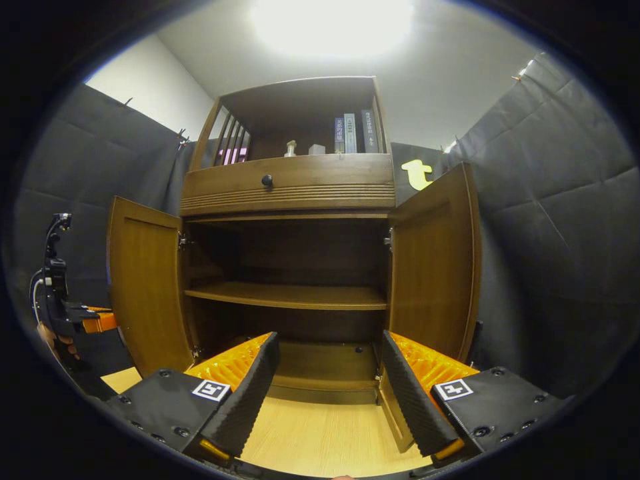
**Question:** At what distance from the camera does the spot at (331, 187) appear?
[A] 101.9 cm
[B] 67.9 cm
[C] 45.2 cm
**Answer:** [C]

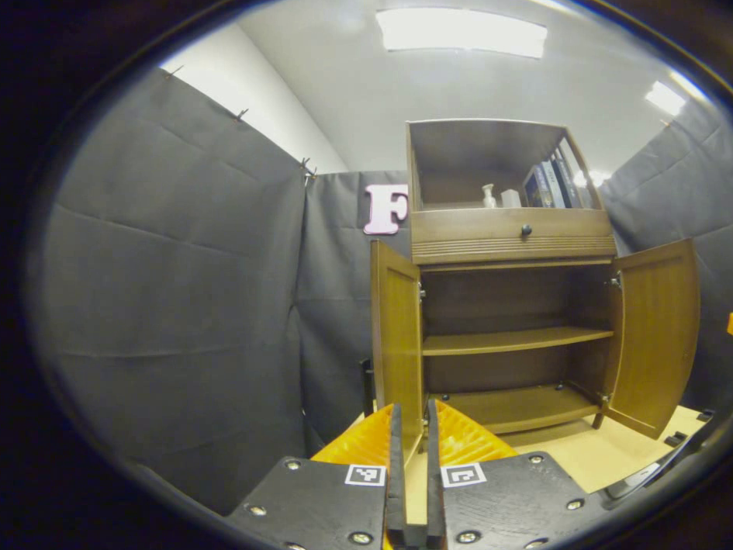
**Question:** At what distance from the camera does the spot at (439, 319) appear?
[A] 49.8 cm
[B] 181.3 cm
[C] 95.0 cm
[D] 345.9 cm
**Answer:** [C]

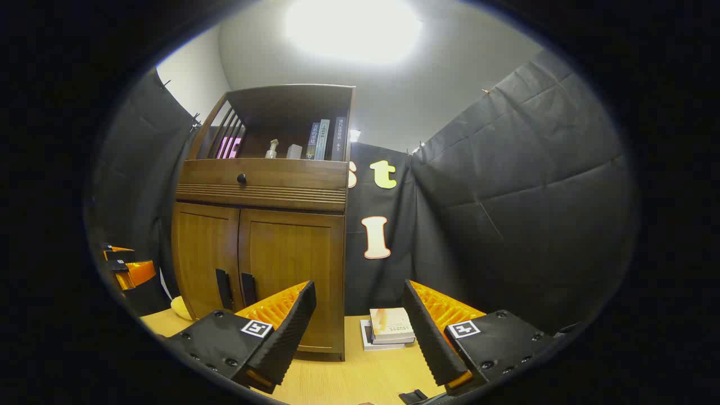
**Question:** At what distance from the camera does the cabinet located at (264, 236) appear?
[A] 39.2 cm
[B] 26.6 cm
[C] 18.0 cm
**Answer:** [A]

